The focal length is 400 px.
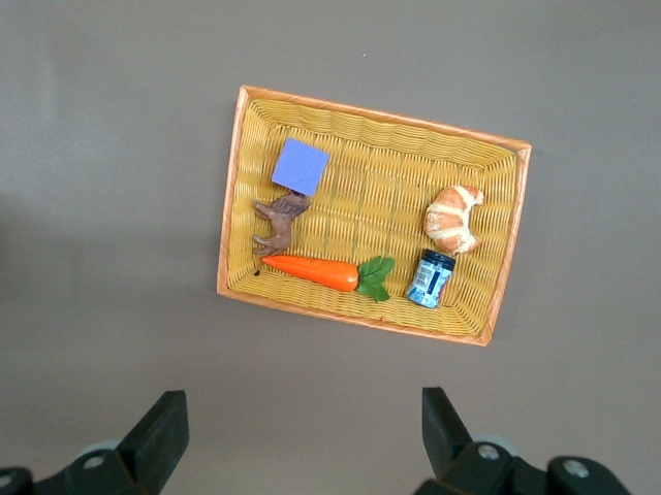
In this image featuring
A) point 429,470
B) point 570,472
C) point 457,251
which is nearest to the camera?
point 570,472

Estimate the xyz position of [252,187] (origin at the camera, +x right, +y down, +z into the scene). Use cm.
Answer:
(-11.5, -8.8, 56.9)

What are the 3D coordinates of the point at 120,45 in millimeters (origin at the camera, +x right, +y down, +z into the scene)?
(-307, -294, 571)

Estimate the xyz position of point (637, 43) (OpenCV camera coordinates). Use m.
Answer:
(0.433, -0.293, 0.564)

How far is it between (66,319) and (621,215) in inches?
34.12

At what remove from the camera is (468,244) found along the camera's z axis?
0.56m

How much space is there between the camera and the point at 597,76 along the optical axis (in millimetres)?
571

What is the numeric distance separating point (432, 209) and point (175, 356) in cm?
45.3

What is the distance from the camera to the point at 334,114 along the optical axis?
52.5 centimetres

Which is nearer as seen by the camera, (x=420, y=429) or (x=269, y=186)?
(x=269, y=186)

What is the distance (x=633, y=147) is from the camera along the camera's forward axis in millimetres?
583

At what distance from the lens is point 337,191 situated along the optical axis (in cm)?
59.1

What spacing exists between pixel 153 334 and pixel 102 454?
56.7 centimetres

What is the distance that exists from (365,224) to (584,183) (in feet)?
1.09

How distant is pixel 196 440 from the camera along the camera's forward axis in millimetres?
644

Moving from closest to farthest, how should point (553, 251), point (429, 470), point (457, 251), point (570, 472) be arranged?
point (570, 472) → point (457, 251) → point (553, 251) → point (429, 470)

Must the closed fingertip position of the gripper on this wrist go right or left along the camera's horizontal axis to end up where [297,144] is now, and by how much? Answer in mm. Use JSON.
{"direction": "left", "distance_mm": 35}

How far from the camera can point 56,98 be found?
580 millimetres

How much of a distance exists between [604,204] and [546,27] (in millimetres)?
272

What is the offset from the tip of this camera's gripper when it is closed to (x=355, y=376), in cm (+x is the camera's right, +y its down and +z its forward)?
(4.7, 14.2, 46.5)

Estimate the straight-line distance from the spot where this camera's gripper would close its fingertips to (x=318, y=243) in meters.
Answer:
0.44

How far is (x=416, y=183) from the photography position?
1.934 feet

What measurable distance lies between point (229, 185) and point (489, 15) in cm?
43.6

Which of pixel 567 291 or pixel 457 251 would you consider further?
pixel 567 291

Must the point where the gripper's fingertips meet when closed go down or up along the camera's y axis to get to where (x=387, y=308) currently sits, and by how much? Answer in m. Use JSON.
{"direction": "down", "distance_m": 0.028}

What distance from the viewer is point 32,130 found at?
586 millimetres
